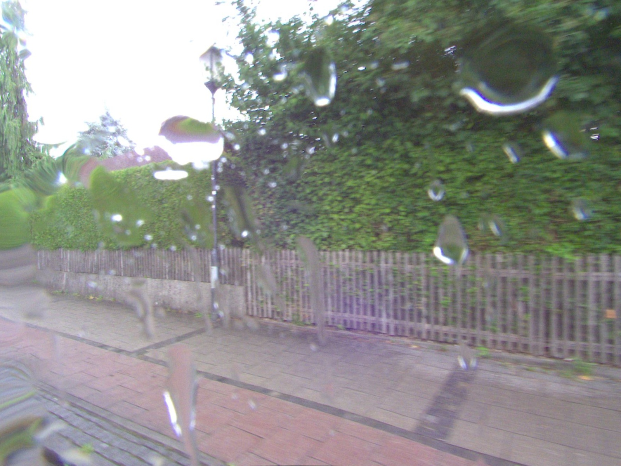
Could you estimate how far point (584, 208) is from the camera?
3773 mm

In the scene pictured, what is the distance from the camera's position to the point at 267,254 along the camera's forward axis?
5837 mm

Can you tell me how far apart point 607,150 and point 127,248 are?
773cm

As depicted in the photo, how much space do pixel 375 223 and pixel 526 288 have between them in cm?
177

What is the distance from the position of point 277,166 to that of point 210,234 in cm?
173

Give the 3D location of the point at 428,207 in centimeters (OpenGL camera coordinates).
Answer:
(135, 28, -444)

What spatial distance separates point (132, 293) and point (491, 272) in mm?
6516

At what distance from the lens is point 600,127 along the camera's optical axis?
4.28m

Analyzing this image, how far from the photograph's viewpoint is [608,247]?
370 centimetres

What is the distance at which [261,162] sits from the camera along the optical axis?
5.67m

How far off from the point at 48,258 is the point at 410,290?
970 cm

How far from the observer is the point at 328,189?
5.17 metres

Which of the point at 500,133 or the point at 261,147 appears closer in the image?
the point at 500,133

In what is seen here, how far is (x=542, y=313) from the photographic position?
4182 mm

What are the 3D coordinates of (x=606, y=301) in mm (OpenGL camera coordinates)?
(2999, -669, -3988)

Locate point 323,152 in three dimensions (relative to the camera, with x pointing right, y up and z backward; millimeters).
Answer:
(176, 1044, -5202)

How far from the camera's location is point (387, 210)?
15.4 feet

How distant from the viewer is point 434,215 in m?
4.53

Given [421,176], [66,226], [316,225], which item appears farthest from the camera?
[66,226]

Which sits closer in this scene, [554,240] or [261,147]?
[554,240]

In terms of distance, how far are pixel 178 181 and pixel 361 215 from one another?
131 inches

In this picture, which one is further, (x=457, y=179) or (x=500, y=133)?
(x=457, y=179)

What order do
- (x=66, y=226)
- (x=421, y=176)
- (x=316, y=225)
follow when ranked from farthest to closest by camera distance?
(x=66, y=226)
(x=316, y=225)
(x=421, y=176)
